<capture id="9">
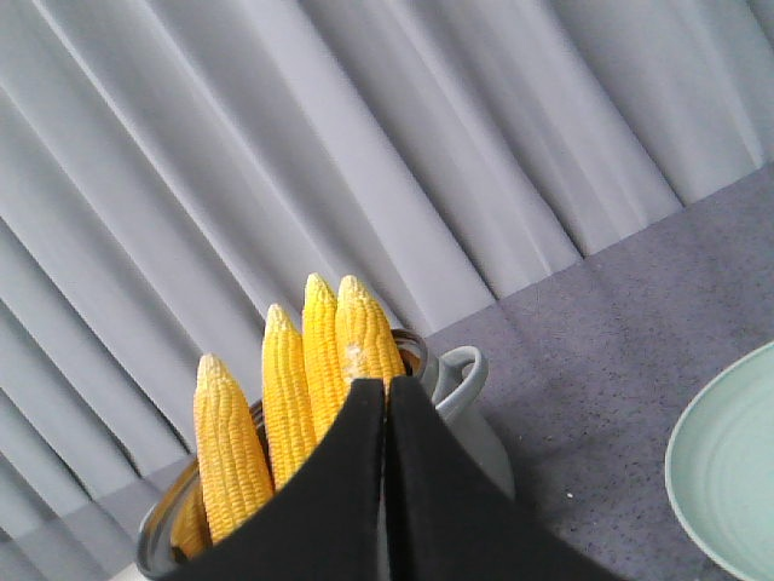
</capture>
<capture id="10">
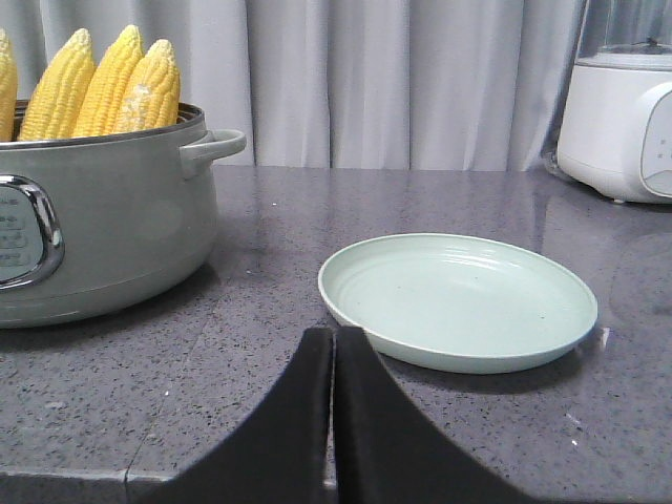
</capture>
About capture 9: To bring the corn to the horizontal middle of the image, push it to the right.
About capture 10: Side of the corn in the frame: left.
